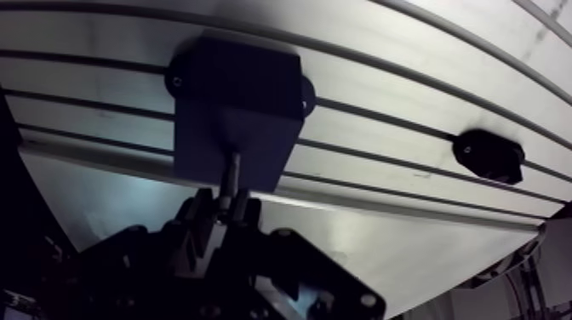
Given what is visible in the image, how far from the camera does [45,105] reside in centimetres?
25.5

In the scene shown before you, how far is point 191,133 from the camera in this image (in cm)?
19.1

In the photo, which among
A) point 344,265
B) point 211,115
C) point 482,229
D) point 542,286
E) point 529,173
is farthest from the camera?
point 542,286

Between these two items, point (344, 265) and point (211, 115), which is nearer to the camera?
point (211, 115)

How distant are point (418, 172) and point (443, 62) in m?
0.14

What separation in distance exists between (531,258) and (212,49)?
8.020 ft

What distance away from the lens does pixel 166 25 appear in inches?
8.04

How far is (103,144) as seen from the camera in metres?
0.30

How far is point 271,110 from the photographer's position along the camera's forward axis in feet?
0.60

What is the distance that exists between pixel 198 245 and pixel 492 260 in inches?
23.58

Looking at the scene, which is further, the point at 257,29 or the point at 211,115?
the point at 257,29

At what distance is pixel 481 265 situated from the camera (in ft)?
1.75

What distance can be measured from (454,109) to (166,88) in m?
0.25

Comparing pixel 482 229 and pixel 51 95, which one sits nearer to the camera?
pixel 51 95

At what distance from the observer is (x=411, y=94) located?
249 mm

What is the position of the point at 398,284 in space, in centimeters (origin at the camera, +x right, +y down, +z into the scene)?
(23.0, 22.9, 58.9)

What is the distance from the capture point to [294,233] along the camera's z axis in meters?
0.13

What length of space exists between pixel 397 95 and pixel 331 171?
11.0 cm

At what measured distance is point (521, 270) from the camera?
69.41 inches

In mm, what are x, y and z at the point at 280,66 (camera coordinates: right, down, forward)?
(-1, -68, 211)

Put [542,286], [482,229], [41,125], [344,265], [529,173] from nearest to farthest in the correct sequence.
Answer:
[41,125] → [529,173] → [482,229] → [344,265] → [542,286]

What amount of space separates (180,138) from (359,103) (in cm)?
14.7

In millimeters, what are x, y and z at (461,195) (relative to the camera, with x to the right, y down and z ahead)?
(226, 33, 367)
